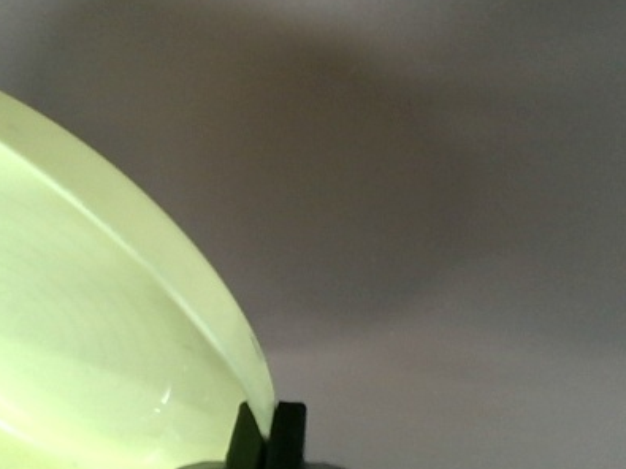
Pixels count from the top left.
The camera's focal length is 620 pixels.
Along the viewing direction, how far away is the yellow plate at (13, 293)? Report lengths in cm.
Roughly 17.7 cm.
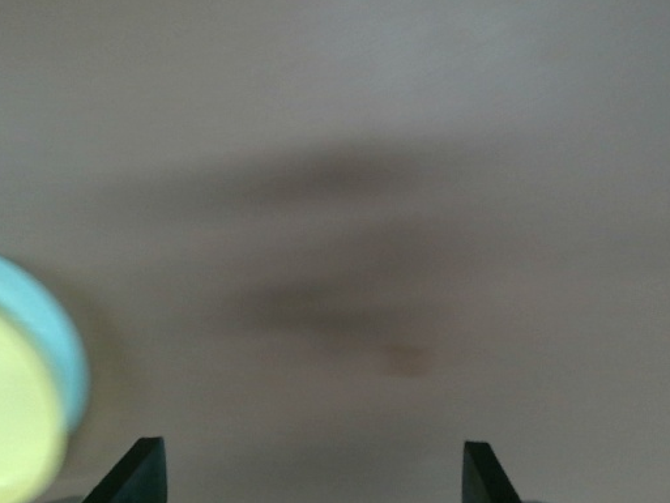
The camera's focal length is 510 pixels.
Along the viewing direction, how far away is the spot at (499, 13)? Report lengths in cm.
Roughly 28.7 cm.
